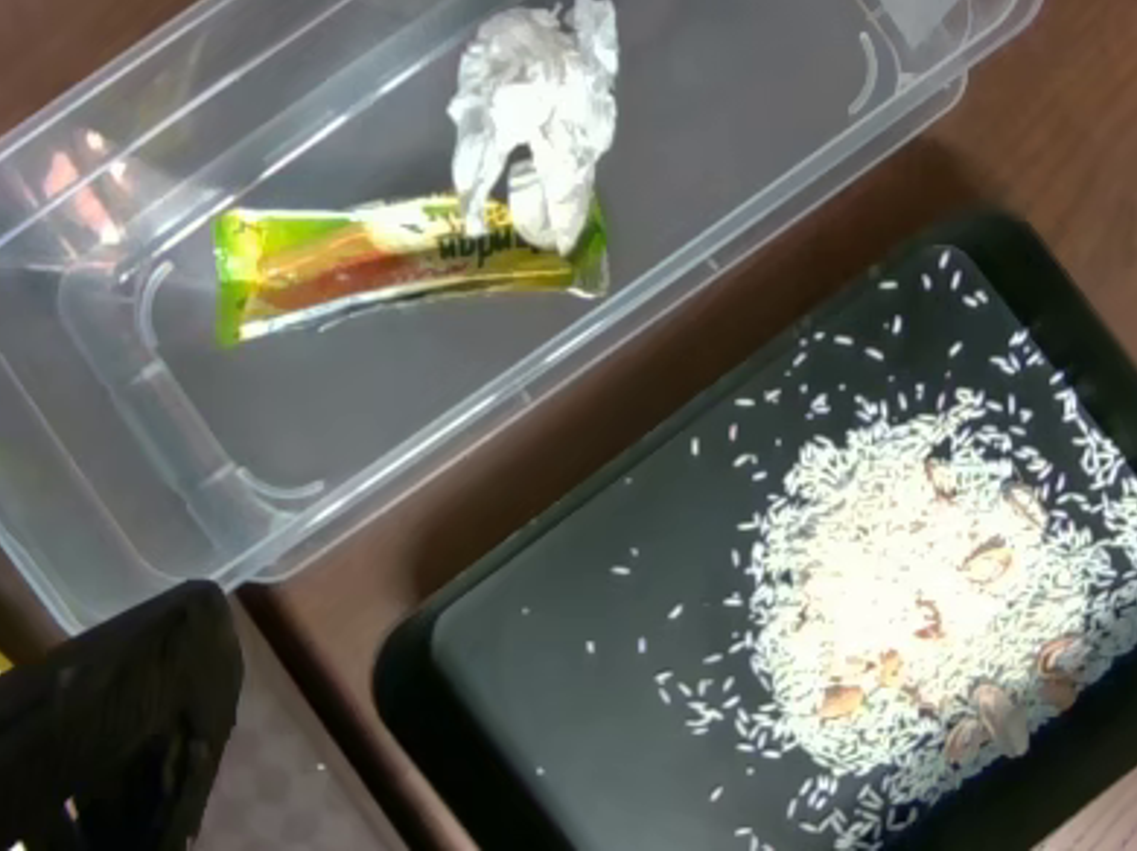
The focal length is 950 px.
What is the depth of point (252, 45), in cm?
27.4
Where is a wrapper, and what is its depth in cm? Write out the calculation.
Location: (412, 255)
Endpoints: (218, 277), (605, 245)
Apparent span = sqrt((605 - 218)^2 + (277 - 245)^2) = 388 px
True span ≈ 13.2 cm
Distance from the camera = focal length * true span / apparent span = 950 * 13.2 / 388 = 32.3 cm
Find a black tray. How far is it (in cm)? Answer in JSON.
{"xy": [555, 706], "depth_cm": 34.7}
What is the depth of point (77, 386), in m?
0.311
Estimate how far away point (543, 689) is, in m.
0.347
